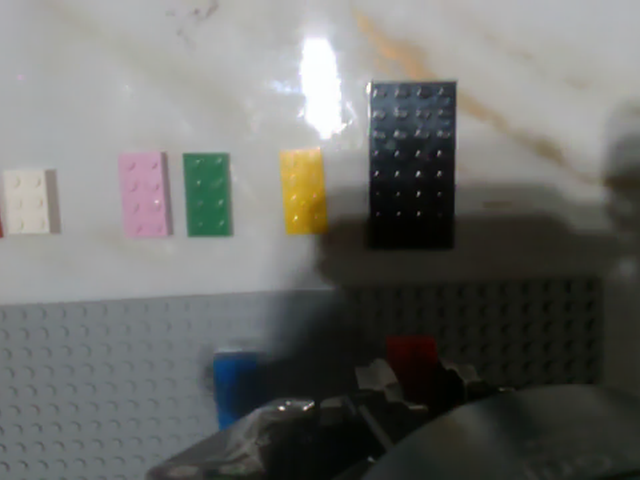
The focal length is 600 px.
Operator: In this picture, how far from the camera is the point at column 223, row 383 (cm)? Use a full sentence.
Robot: The camera sees the point at column 223, row 383 at a depth of 23.3 cm.
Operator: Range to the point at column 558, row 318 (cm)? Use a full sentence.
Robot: Relative to the camera, the point at column 558, row 318 sits at a depth of 23.6 cm.
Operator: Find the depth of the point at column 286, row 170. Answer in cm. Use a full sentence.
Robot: The point at column 286, row 170 lies at roughly 22.4 cm from the camera.
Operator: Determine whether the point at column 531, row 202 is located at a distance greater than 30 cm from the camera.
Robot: no
